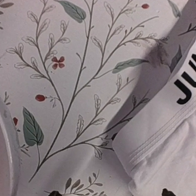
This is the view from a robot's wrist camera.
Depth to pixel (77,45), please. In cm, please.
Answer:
15.9
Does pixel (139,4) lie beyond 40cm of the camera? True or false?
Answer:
False
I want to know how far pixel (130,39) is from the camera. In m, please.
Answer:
0.165
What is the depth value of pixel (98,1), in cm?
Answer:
16.3
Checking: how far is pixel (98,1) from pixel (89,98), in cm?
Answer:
9.1
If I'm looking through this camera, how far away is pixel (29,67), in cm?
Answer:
15.3
